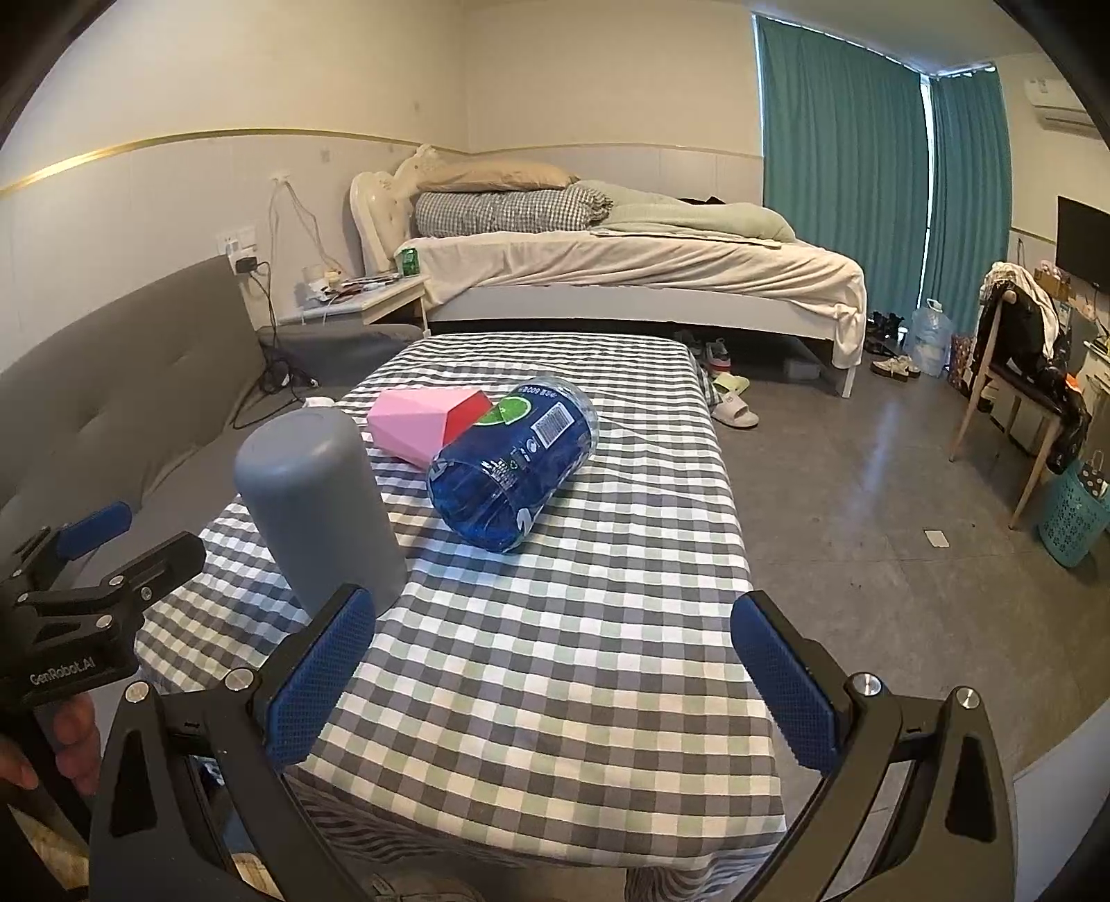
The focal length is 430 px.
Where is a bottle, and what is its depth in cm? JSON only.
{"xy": [494, 477], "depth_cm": 21.1}
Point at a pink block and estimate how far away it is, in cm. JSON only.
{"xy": [410, 424], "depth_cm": 28.6}
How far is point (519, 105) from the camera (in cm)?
218.0
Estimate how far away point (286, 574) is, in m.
0.179
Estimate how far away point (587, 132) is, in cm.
225.6
